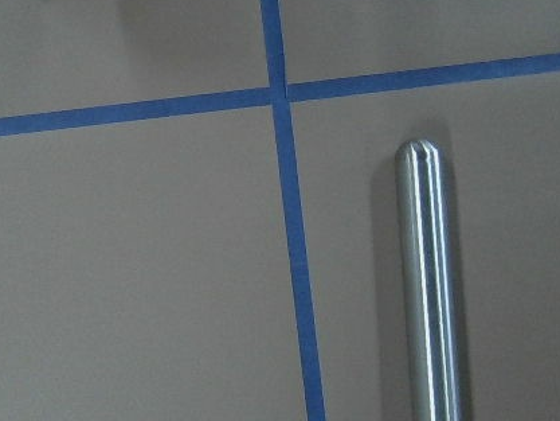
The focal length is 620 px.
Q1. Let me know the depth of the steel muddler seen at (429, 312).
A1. That's 0.338m.

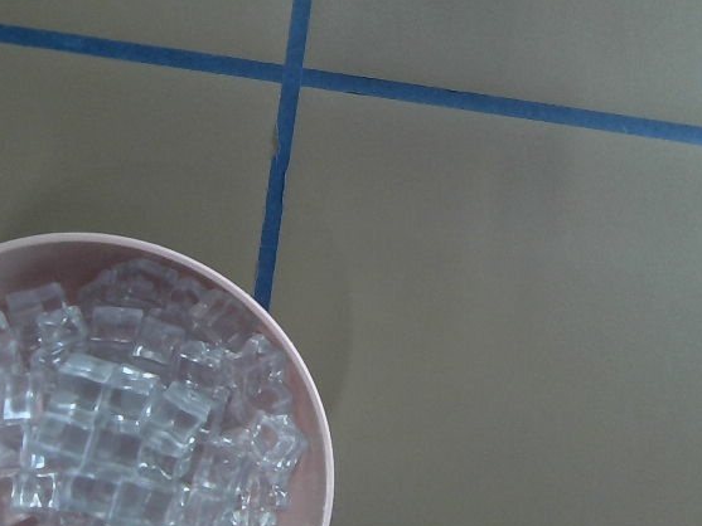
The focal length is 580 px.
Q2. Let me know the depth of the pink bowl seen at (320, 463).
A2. That's 0.254m.

